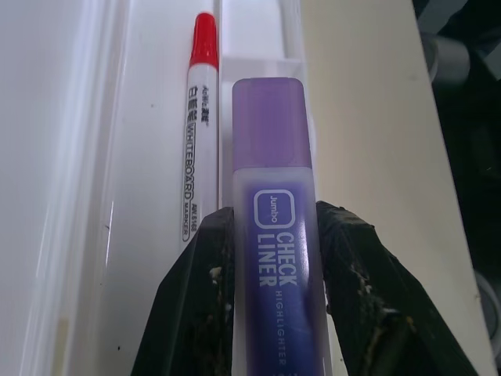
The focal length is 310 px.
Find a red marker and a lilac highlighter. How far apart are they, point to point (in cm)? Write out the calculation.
Red marker: at (196, 156), depth ≈ 12.6 cm
Lilac highlighter: at (273, 236), depth ≈ 8.1 cm
Difference across the image ≈ 3.8 cm
Depth difference = 12.6 - 8.1 = 4.5 cm
Total distance = √(difference across the image² + depth difference²) = √(3.8² + 4.5²) = 5.9 cm
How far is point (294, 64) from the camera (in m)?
0.154
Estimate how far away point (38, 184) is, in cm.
12.4
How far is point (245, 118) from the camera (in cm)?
9.6
